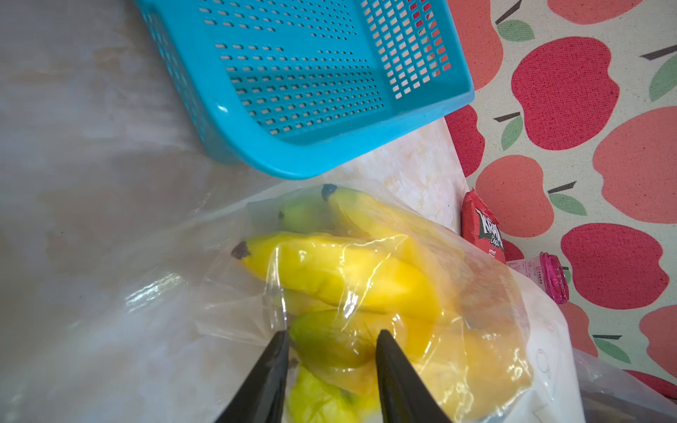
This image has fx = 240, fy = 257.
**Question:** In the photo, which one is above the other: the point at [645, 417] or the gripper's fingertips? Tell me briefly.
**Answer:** The gripper's fingertips appear above the point at [645, 417] in the photo.

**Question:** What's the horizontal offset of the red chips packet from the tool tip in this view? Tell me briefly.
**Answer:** It comes to 0.270 meters to the right.

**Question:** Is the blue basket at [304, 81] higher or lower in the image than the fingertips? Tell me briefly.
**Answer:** In the image, the blue basket at [304, 81] appears higher than the fingertips.

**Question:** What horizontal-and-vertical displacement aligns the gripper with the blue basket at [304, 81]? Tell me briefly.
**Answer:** Just 0.031 meters to the left and 0.086 meters up.

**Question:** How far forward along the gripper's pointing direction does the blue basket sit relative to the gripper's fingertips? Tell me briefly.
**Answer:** Roughly 0.215 meters ahead of the tips.

